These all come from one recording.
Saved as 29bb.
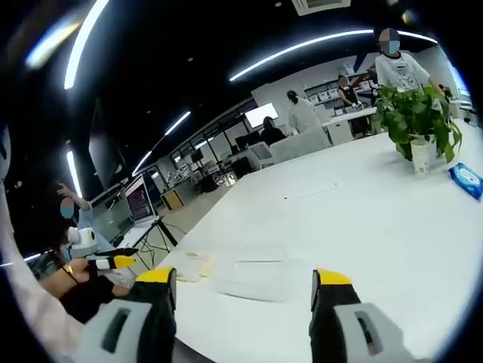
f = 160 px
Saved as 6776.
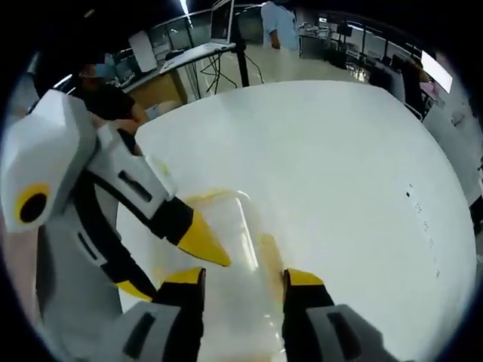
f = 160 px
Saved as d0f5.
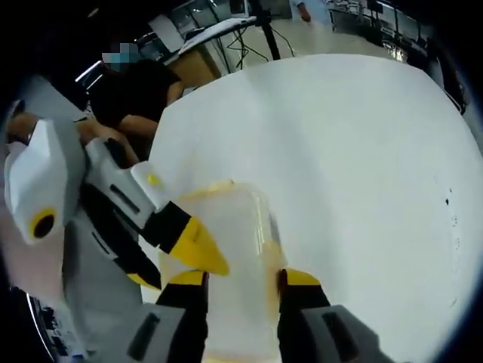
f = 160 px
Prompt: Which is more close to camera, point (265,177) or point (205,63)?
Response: Point (265,177)

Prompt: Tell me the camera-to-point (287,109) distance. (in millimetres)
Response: 251 mm

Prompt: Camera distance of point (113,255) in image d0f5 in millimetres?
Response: 102 mm

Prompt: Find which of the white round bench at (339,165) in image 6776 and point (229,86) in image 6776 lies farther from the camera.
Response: Point (229,86) in image 6776

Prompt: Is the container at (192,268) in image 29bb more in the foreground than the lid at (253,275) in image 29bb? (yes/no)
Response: No

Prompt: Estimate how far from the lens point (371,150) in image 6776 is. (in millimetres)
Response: 253 mm

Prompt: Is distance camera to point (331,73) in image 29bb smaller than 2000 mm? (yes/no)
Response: No

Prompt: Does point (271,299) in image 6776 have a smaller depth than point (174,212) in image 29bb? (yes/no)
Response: Yes

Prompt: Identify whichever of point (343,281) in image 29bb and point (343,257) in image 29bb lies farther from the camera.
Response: Point (343,257) in image 29bb

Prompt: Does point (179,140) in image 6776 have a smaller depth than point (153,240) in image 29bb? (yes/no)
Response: Yes

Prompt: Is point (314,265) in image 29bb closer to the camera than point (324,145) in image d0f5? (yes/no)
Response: No

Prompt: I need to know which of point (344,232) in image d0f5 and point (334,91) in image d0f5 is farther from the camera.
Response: Point (334,91) in image d0f5

